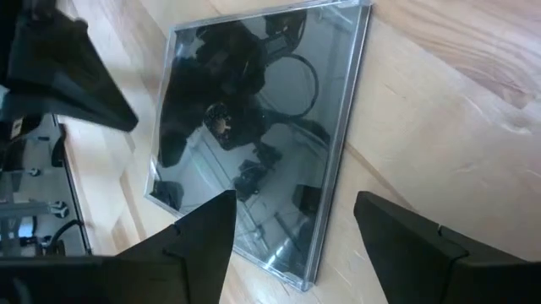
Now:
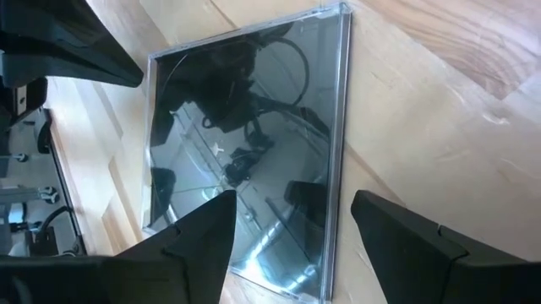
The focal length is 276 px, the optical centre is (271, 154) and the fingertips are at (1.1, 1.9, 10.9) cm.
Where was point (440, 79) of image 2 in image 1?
[455, 90]
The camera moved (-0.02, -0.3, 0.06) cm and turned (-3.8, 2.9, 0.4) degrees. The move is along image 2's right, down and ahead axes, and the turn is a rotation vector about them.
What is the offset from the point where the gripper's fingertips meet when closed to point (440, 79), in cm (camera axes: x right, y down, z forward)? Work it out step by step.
In image 1: (455, 90)
Lens distortion: small
With the camera's turn undone = (455, 90) rotated by (3.8, -2.9, -0.4) degrees = (438, 72)
Shift in y = 72 - 79 = -7 px, too small to triangulate
Estimated depth ≈ 9.5 cm
Right of the camera = (x - centre x) × depth / focal length = (440 - 271) × 9.5 / 276 = 5.8 cm
Down from the camera = (y - centre y) × depth / focal length = (79 - 154) × 9.5 / 276 = -2.6 cm
Offset = (right, down, depth) - fingertips = (5.8, -2.6, 9.5) - (1.1, 1.9, 10.9) = (4.7, -4.5, -1.4) cm
If I closed now, would that point be between the fingertips? no
